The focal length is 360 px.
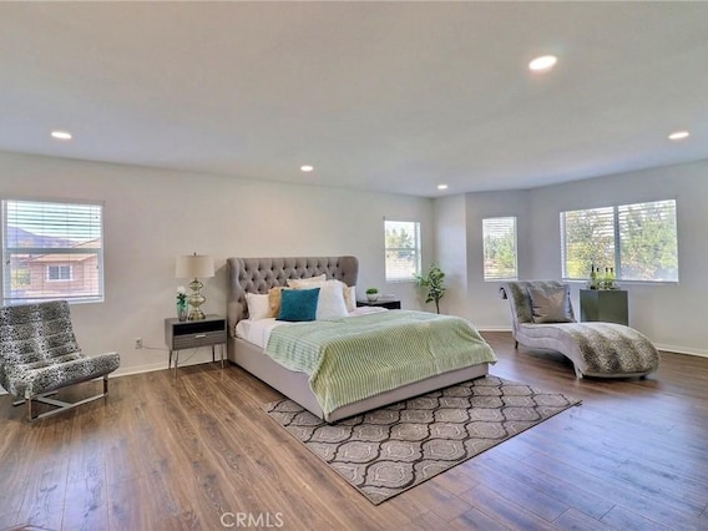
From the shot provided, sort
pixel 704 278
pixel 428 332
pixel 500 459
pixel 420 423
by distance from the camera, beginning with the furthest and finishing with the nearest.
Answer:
1. pixel 704 278
2. pixel 428 332
3. pixel 420 423
4. pixel 500 459

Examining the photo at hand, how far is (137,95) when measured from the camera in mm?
2460

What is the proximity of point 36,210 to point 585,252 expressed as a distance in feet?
24.3

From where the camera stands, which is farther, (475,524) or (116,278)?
(116,278)

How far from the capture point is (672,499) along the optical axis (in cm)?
202

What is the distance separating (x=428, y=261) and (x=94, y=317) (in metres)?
5.46

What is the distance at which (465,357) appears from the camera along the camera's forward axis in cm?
379

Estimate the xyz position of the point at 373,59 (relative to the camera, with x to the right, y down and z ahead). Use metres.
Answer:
(0.11, -1.20, 2.12)

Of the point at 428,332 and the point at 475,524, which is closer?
the point at 475,524

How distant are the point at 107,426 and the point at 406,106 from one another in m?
3.49

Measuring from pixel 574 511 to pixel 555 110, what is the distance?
2.78 metres

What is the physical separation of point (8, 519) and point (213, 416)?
1390 millimetres

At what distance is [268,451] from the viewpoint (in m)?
2.50

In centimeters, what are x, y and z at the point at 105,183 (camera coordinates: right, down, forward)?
(-290, -95, 410)

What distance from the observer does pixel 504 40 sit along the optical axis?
6.51 feet

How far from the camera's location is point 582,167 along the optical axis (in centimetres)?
497

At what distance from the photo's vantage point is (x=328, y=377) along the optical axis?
2.90 metres

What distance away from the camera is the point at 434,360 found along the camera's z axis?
3535mm

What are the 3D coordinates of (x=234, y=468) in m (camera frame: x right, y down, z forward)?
(-0.77, 1.30, 2.29)

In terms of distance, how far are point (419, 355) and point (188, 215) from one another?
336cm

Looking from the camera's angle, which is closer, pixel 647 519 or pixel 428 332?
pixel 647 519

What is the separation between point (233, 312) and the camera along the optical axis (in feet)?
15.2

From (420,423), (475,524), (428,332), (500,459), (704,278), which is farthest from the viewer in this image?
(704,278)
